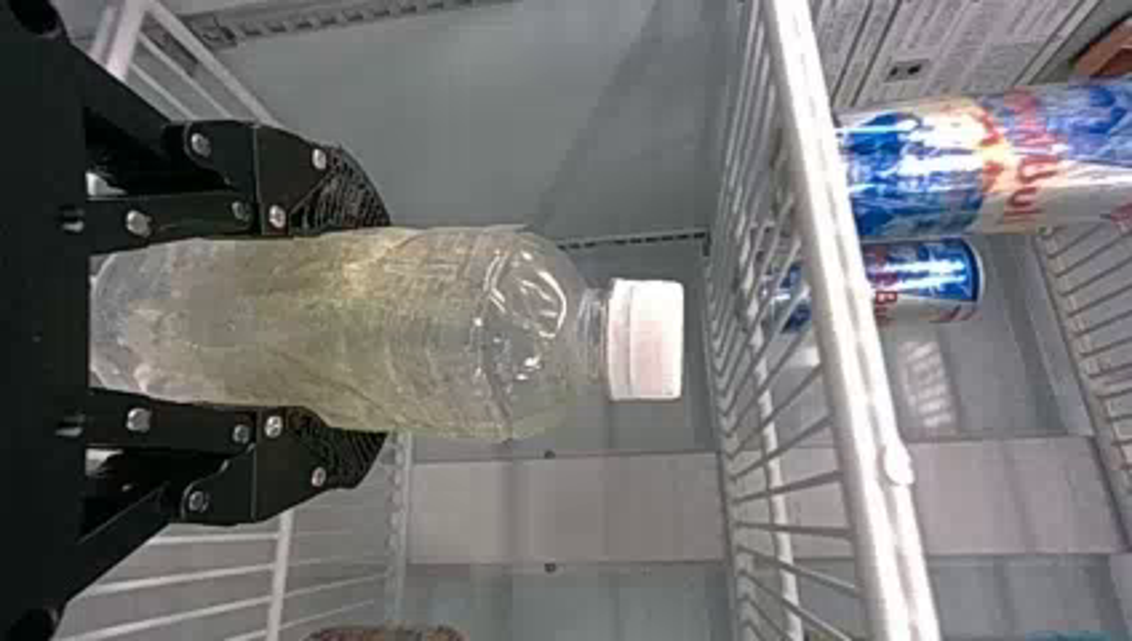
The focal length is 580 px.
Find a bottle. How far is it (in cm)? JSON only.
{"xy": [439, 332], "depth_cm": 13.4}
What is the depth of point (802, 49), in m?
0.193
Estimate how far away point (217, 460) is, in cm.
12.1
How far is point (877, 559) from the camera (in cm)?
14.2
